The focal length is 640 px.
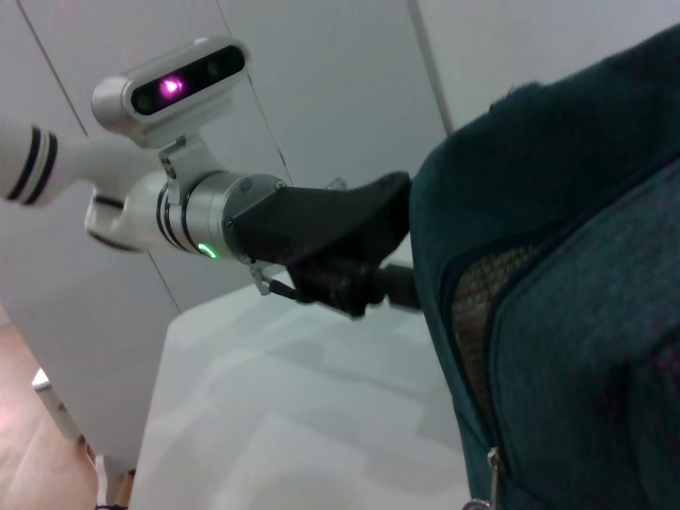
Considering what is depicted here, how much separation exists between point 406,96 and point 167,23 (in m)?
0.497

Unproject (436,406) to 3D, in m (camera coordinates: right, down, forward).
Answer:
(0.053, 0.089, 0.383)

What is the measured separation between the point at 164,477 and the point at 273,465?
0.260 feet

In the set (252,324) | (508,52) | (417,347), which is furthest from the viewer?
(508,52)

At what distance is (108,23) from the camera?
1.241 meters

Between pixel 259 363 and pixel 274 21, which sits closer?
pixel 259 363

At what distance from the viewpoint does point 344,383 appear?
440 mm

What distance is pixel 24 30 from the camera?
3.979ft

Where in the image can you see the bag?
(574, 320)

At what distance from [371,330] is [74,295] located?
1.065 m

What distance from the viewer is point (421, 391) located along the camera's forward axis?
0.402 metres

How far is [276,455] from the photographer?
39.1cm

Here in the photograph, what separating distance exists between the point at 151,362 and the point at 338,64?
0.769 m

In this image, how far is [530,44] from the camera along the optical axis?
896 millimetres

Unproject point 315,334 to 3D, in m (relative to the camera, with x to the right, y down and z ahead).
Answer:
(-0.026, 0.062, 0.523)

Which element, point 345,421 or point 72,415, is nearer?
point 345,421

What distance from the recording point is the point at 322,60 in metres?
1.318

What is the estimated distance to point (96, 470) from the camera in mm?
1510
